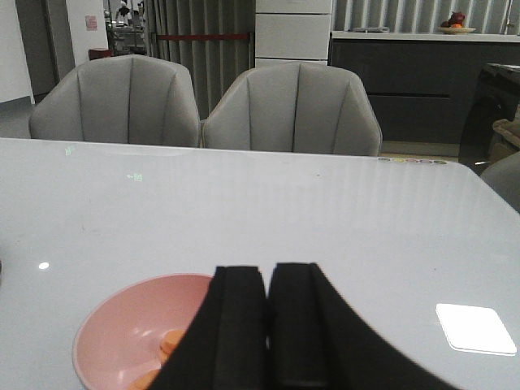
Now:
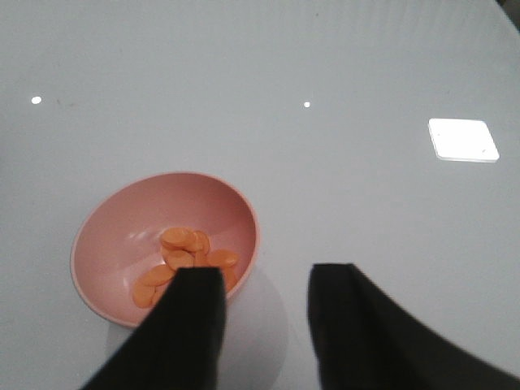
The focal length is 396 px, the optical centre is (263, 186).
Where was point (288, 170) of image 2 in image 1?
hidden
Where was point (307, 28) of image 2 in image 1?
[318, 176]
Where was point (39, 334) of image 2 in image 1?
out of view
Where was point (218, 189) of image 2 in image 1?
hidden
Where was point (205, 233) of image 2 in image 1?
hidden
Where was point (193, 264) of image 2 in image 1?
hidden
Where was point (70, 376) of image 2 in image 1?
out of view
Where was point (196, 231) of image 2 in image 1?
hidden
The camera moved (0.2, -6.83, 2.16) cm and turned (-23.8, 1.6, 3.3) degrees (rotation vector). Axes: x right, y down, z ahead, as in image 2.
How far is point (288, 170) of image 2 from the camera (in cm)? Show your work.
In image 1: hidden, so can't triangulate
Depth by eye ≈ 44.8 cm
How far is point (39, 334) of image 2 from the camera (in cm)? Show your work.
In image 1: out of view, so can't triangulate
Depth by eye ≈ 32.7 cm
